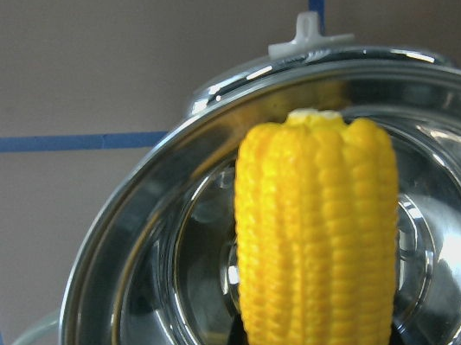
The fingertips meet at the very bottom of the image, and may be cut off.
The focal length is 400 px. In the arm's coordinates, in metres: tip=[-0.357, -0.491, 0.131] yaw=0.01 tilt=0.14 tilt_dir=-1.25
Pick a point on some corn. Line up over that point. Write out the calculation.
Corn: pixel (316, 187)
Where the gripper would land: (310, 336)
Offset right in the image ≈ -0.002 m
Offset up in the image ≈ 0.067 m
Image right, in the arm's axes = (cos(yaw), sin(yaw)) = (cos(0.01), sin(0.01)) = (1.000, 0.010)
Image up, in the arm's axes = (-sin(yaw), cos(yaw)) = (-0.010, 1.000)
Move = offset right × image right + offset up × image up = -0.002 × (1.000, 0.010) + 0.067 × (-0.010, 1.000) = (-0.003, 0.067) m
New position = tip + move = (-0.357, -0.491) + (-0.003, 0.067) = (-0.360, -0.424) m
Length of the move = √((-0.003)² + 0.067²) = 0.067 m
Lined up before the move (within 0.02 m)? 0.067 ≥ 0.02, so no
